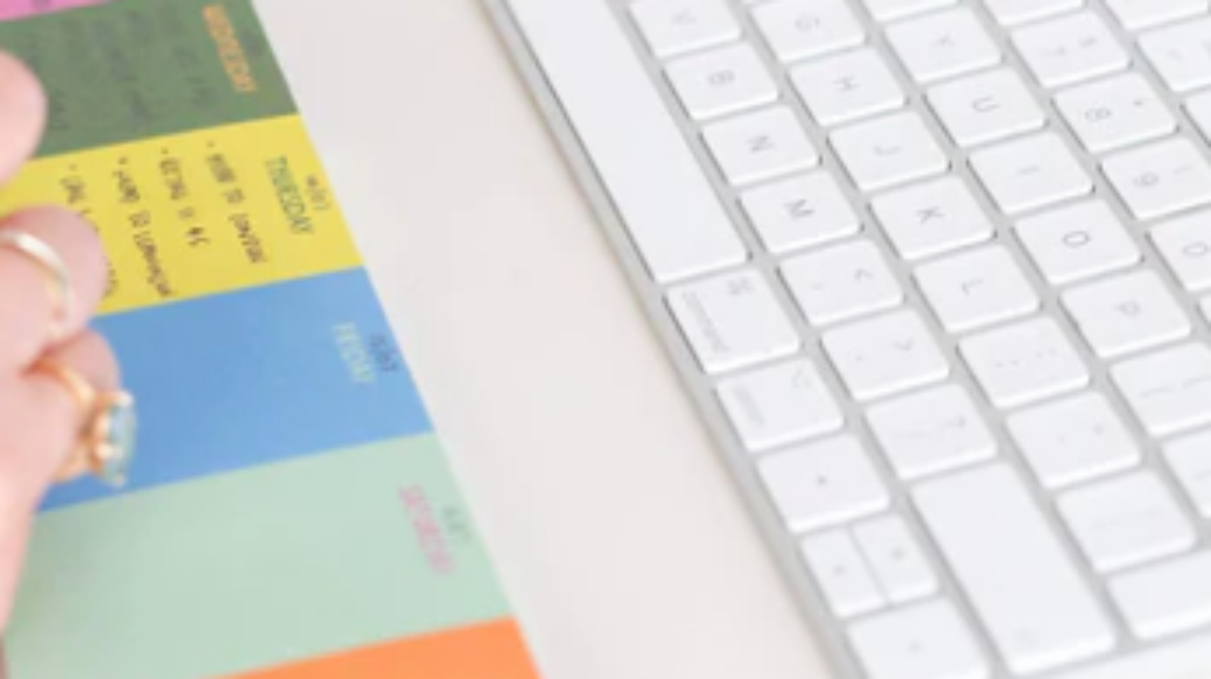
### Does the gap between the lens and the gold ring at (96, 425) exceed 31cm? Answer in JSON.
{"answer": true}

### Measure the straight-line distance from the gold ring at (96, 425) to the spacebar key at (621, 120). In cm, please. Answer in JSON.
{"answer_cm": 14.2}

### Tell me the distance between point (1090, 554) and point (12, 106). In cm, please. Answer in JSON.
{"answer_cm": 20.4}

### Compute the depth of the spacebar key at (621, 120) in camera coordinates. In cm, please. Answer in JSON.
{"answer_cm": 80.2}

### How far is point (439, 495) from point (932, 425)? In cm, please. Answer in JSON.
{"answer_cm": 9.0}

### What is the distance between the camera and point (12, 106)? In cm, please. Answer in JSON.
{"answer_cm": 71.5}

### distance camera point (1090, 554)
In cm, please. Answer in JSON.
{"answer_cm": 70.5}

